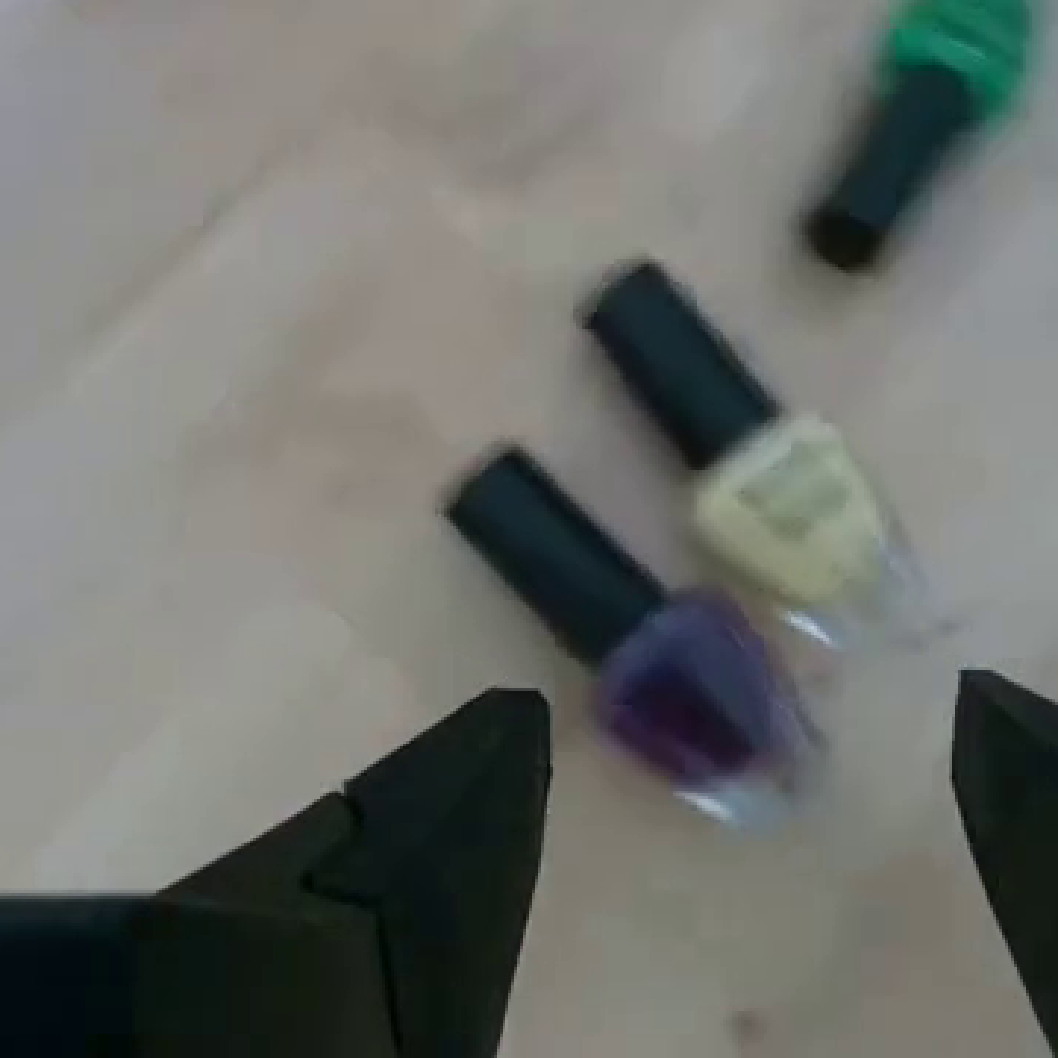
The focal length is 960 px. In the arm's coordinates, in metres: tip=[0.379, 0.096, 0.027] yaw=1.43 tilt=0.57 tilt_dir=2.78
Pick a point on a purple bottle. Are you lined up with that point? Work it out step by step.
Purple bottle: at (697, 700)
Spot straight below the gripper: (726, 707)
Gap right in the picture ≈ -0.003 m
Gap up in the picture ≈ 0.001 m
Picture right, in the arm's axes = (cos(yaw), sin(yaw)) = (cos(1.43), sin(1.43)) = (0.140, 0.990)
Picture up, in the arm's axes = (-sin(yaw), cos(yaw)) = (-0.990, 0.140)
Move = gap right * picture right + gap up * picture up = -0.003 * (0.140, 0.990) + 0.001 * (-0.990, 0.140) = (-0.001, -0.003) m
New position = tip + move = (0.379, 0.096) + (-0.001, -0.003) = (0.378, 0.093) m
Distance to move = sqrt((-0.001)^2 + (-0.003)^2) = 0.003 m
Lined up (within 0.02 m)? 0.003 < 0.02, so yes
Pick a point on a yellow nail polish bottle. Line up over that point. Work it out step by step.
Yellow nail polish bottle: at (797, 524)
Spot straight below the gripper: (726, 707)
Gap right in the picture ≈ 0.012 m
Gap up in the picture ≈ 0.026 m
Picture right, in the arm's axes = (cos(yaw), sin(yaw)) = (cos(1.43), sin(1.43)) = (0.140, 0.990)
Picture up, in the arm's axes = (-sin(yaw), cos(yaw)) = (-0.990, 0.140)
Move = gap right * picture right + gap up * picture up = 0.012 * (0.140, 0.990) + 0.026 * (-0.990, 0.140) = (-0.024, 0.016) m
New position = tip + move = (0.379, 0.096) + (-0.024, 0.016) = (0.355, 0.112) m
Distance to move = sqrt((-0.024)^2 + 0.016^2) = 0.029 m
Already lined up (within 0.02 m)? 0.029 >= 0.02, so no
